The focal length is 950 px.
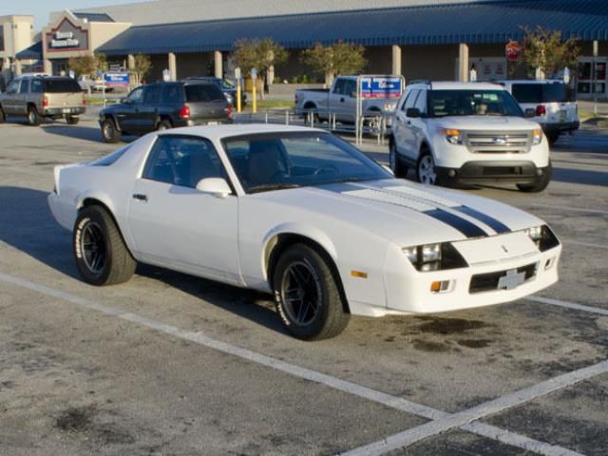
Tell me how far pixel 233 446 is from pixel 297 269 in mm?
1967

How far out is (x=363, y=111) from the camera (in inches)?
1161

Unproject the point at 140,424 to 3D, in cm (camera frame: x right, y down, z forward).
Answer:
(-88, 106, 510)

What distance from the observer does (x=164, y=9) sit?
249 feet

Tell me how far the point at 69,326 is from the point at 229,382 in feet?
6.10

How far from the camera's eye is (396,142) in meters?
16.5

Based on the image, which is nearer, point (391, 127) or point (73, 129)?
point (391, 127)

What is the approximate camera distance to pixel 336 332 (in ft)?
21.3

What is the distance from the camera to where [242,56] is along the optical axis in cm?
5478

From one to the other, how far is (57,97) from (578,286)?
28097mm

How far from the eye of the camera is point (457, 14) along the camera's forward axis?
5228cm

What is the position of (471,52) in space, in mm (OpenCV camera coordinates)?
(9486, -9916, 53594)

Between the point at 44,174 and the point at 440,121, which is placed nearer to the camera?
the point at 440,121

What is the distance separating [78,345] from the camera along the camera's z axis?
660cm

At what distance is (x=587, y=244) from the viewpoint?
33.8 feet

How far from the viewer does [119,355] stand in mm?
6340

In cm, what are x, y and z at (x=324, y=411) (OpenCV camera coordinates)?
(11, 102, 524)

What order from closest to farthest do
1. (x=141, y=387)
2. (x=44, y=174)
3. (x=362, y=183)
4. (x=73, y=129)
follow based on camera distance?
(x=141, y=387) → (x=362, y=183) → (x=44, y=174) → (x=73, y=129)

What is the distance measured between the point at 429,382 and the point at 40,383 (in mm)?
2375

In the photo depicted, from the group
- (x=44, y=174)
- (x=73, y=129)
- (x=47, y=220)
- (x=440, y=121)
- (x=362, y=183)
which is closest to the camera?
(x=362, y=183)

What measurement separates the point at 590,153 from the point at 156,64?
184 ft

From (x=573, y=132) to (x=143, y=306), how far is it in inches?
865

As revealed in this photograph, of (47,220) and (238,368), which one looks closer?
(238,368)
